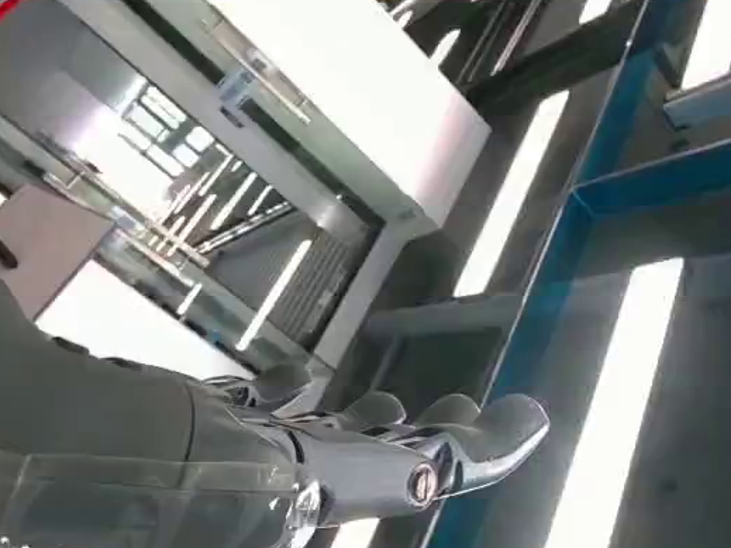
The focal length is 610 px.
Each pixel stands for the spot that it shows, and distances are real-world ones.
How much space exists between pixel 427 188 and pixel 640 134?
124.3 cm

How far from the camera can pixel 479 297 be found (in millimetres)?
2868

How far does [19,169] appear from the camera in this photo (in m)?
2.817

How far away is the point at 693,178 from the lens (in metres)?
2.265

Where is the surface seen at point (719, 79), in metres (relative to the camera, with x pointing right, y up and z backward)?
(1.396, 0.768, -2.328)

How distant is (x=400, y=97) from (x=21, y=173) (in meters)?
2.028

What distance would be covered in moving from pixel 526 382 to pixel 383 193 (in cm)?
166.8

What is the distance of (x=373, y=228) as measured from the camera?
3.937 meters

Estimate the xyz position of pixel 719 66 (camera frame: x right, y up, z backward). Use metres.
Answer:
(1.464, 0.858, -2.440)

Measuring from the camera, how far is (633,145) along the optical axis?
108.72 inches

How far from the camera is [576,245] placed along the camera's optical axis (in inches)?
100.86

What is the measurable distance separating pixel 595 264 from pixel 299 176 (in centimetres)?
208.8

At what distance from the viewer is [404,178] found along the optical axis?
3525mm

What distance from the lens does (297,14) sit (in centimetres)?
324.8

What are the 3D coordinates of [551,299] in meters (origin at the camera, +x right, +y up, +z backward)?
(0.753, -0.102, -2.452)

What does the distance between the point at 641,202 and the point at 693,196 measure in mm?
197

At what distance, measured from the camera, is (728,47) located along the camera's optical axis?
8.114ft
